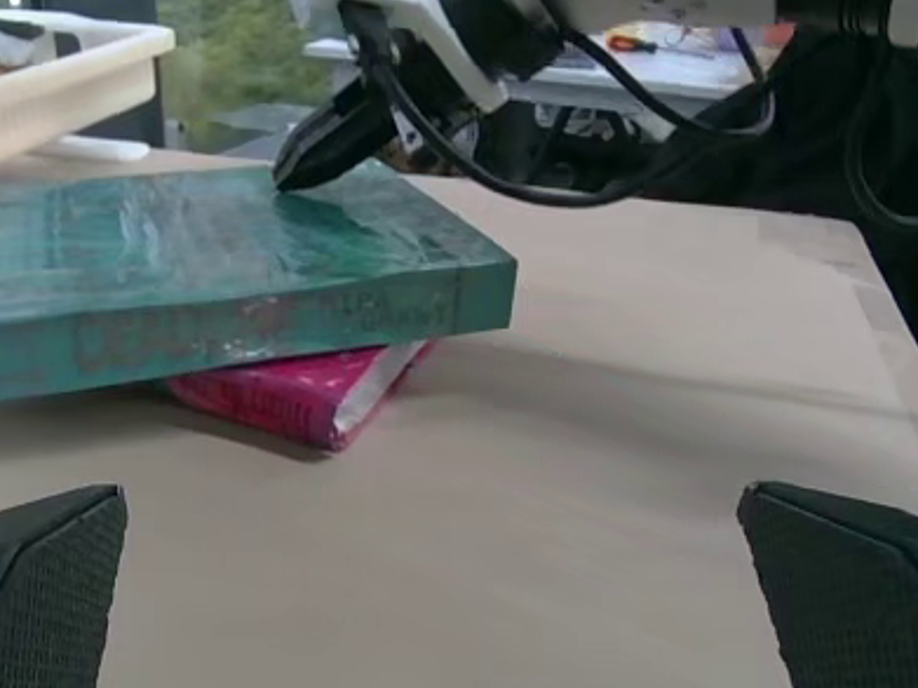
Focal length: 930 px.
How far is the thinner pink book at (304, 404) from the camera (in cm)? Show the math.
Actual size ≈ 3.5 cm
Opposite edges: (299, 358), (310, 447)
Size in the image = sqrt((310 - 299)^2 + (447 - 358)^2) = 90 px
Depth = focal length * actual size / size in the image = 930 * 3.5 / 90 = 36.2 cm
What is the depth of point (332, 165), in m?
0.428
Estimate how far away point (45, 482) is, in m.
0.321
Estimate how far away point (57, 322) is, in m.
0.324
